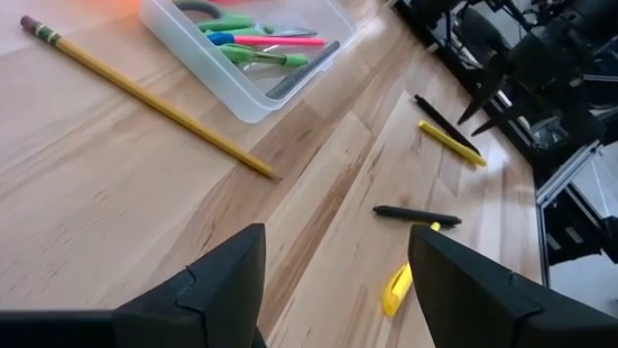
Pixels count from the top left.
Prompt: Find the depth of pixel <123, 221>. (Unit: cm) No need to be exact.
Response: 20 centimeters from the camera.

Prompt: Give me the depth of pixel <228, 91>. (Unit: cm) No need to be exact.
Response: Depth: 27 centimeters.

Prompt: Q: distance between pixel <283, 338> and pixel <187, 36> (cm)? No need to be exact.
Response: I'd say 21 centimeters.

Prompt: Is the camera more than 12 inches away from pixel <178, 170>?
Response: No.

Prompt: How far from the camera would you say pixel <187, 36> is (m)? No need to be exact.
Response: 0.25 meters from the camera.

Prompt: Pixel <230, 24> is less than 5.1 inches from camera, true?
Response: No.

